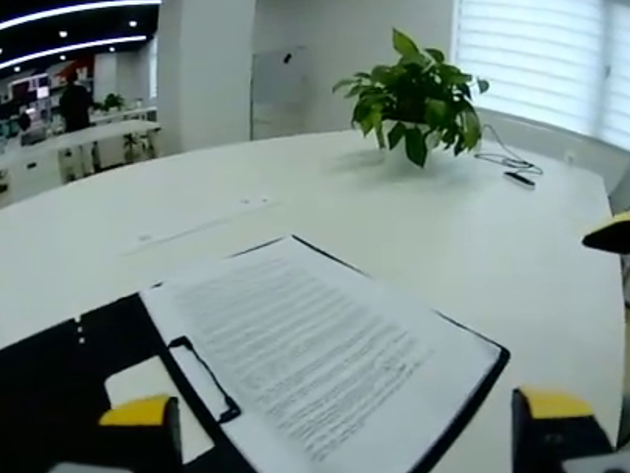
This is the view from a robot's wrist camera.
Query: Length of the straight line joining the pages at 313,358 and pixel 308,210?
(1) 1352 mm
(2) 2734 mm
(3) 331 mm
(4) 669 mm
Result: (3) 331 mm
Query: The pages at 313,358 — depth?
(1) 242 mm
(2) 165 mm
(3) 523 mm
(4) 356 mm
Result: (1) 242 mm
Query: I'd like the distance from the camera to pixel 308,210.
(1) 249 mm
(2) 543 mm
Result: (2) 543 mm
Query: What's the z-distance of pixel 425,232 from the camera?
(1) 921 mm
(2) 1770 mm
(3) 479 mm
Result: (3) 479 mm
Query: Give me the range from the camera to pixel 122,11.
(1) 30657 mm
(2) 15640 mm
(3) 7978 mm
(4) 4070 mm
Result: (4) 4070 mm
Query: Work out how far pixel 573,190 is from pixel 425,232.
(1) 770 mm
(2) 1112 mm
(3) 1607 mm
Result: (1) 770 mm
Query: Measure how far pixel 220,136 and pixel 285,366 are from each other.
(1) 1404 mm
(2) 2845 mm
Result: (2) 2845 mm
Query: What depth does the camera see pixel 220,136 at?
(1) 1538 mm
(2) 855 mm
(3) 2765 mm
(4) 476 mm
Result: (3) 2765 mm
